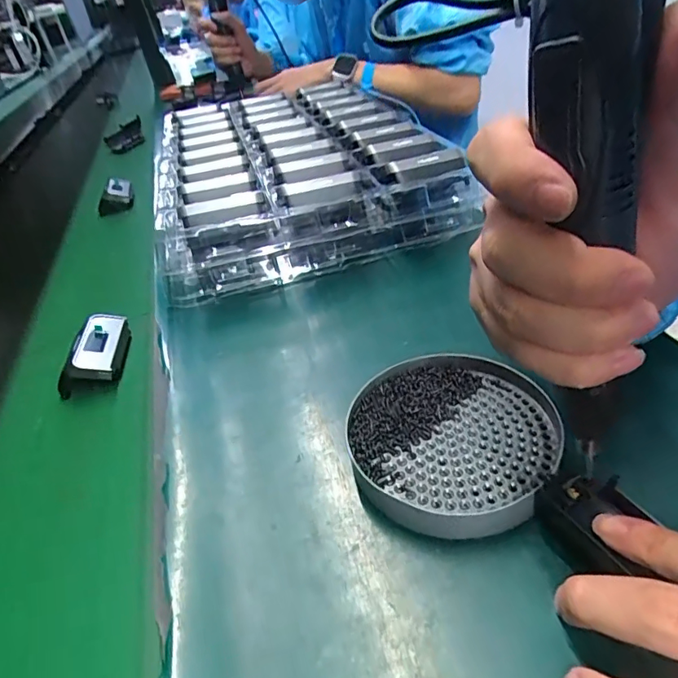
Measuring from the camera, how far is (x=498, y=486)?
24.9cm

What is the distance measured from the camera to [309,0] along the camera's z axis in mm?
970

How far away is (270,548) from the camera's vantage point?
9.78 inches

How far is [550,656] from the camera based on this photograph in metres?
0.198

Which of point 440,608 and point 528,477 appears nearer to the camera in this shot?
point 440,608

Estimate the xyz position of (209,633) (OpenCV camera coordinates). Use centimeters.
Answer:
(-5.7, 13.0, 21.7)

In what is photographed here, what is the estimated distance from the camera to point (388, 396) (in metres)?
0.304

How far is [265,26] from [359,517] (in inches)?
69.63

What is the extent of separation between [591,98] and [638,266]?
2.29 inches

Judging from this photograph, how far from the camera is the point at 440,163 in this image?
0.438m

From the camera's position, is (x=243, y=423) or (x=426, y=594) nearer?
(x=426, y=594)

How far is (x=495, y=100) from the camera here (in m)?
0.837

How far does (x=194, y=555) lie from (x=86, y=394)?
0.201 m

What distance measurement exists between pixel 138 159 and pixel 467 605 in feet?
3.318

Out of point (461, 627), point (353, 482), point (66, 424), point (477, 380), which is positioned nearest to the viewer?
point (461, 627)

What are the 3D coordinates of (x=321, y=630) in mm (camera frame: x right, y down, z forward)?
(-8, 127, 215)

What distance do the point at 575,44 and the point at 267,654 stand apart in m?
0.252

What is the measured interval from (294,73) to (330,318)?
700 millimetres

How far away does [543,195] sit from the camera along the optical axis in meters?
0.162

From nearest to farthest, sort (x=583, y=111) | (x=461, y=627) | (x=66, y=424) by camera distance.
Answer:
(x=583, y=111) < (x=461, y=627) < (x=66, y=424)

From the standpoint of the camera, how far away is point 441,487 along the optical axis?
0.828 ft

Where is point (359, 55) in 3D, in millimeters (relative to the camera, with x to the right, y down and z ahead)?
(37, -505, 876)

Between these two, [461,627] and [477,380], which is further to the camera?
[477,380]
